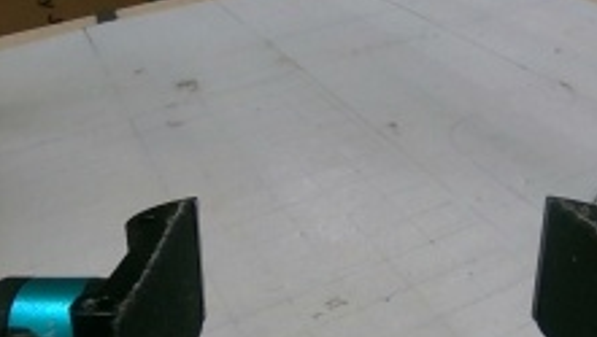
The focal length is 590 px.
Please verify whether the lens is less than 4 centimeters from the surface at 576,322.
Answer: no
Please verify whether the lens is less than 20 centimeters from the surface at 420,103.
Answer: no
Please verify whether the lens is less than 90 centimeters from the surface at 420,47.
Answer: yes
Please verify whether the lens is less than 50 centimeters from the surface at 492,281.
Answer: yes
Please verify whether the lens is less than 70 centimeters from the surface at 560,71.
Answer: yes
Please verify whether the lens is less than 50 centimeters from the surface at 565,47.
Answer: yes
